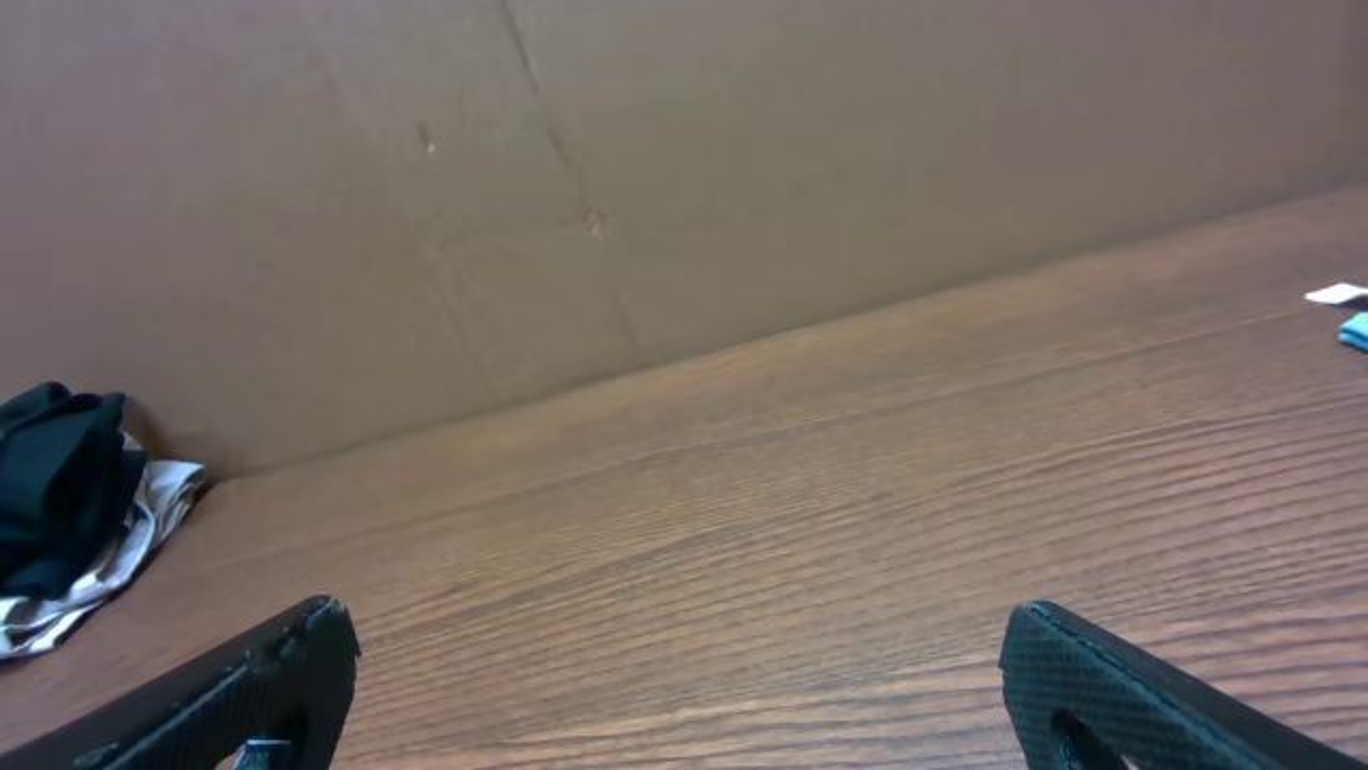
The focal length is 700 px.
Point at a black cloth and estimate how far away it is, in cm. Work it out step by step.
Location: (69, 469)
Edge pixels: (73, 396), (73, 580)
Size in the image = 580 − 396 = 184 px
Actual size ≈ 15.5 cm
Distance = focal length × actual size / size in the image = 700 × 15.5 / 184 = 59.0 cm
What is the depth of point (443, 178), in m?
0.575
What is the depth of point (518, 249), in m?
0.606
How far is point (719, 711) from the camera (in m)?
0.299
